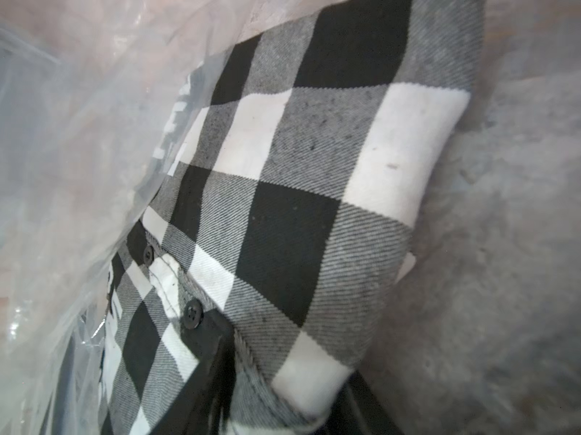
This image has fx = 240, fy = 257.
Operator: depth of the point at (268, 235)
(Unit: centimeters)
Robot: The depth is 8.6 centimetres.
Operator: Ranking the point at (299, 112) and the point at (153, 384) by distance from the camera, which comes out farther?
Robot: The point at (153, 384), I'd say.
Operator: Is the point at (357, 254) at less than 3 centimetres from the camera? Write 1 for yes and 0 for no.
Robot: 0
